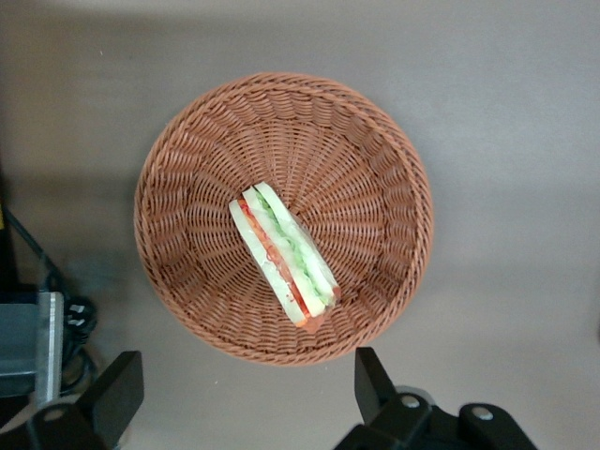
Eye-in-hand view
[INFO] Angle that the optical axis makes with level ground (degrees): 78
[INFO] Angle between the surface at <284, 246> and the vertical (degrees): 42
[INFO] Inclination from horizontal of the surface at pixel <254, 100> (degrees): 59
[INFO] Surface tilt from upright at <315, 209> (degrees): 88
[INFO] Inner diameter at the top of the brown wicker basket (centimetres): 27.3
